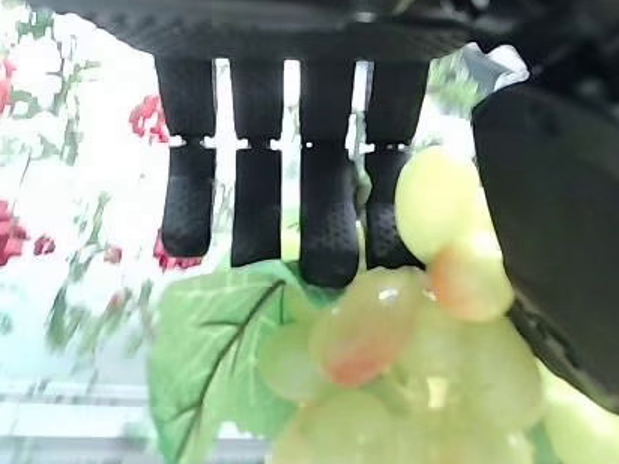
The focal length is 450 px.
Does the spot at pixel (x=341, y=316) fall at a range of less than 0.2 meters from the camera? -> Yes.
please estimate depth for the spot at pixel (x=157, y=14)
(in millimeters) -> 61 millimeters.
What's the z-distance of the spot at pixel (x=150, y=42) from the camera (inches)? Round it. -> 3 inches.
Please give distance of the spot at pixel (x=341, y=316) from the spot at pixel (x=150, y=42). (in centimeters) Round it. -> 7 centimeters.
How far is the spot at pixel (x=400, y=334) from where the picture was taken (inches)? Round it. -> 4 inches.
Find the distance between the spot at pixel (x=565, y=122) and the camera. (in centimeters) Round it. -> 7 centimeters.
